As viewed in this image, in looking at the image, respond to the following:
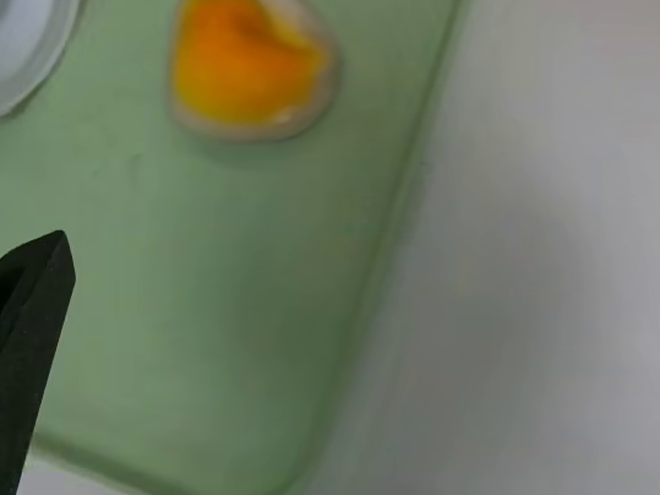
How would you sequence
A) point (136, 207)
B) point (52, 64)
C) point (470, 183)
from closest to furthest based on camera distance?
point (470, 183), point (136, 207), point (52, 64)

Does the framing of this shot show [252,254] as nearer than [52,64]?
Yes

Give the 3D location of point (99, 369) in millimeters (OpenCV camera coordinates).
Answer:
(-85, 45, 287)

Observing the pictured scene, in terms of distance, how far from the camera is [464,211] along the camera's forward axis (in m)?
0.277

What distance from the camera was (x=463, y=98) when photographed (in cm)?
28.9

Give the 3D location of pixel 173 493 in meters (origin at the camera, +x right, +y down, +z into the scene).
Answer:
(-0.054, 0.085, 0.269)

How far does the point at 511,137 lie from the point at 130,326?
15.2cm

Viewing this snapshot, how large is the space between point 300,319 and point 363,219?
41mm

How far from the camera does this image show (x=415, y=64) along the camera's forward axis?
0.966 feet

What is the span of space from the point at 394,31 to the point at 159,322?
0.138m

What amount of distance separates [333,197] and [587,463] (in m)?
0.123

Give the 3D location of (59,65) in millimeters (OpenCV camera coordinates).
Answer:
(-112, -75, 328)

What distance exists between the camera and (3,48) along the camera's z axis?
0.307 metres

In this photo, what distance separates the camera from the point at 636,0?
0.286 metres

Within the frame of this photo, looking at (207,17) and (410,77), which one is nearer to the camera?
(207,17)

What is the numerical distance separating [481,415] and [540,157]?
0.298ft

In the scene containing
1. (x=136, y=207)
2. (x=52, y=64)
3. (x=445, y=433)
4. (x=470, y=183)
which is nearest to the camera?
(x=445, y=433)

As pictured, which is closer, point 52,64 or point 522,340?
point 522,340

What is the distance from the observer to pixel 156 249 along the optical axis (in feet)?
0.970

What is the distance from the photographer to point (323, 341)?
0.896 ft

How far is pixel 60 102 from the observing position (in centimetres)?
32.3

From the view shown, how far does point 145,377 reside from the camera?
0.928ft
